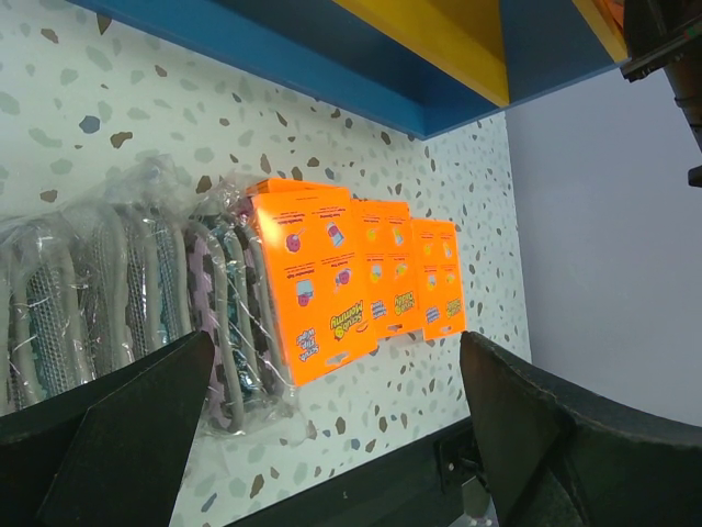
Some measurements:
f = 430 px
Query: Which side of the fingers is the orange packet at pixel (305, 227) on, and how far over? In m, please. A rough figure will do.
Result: 0.03 metres left
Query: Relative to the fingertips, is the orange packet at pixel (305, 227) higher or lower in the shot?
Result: higher
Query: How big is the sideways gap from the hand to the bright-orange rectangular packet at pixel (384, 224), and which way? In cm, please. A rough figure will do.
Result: 4 centimetres right
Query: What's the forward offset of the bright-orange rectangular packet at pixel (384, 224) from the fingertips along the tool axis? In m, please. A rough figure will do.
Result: 0.28 metres
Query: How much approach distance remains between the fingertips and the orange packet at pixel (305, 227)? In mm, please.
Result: 175 millimetres
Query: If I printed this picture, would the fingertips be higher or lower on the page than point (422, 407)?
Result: higher
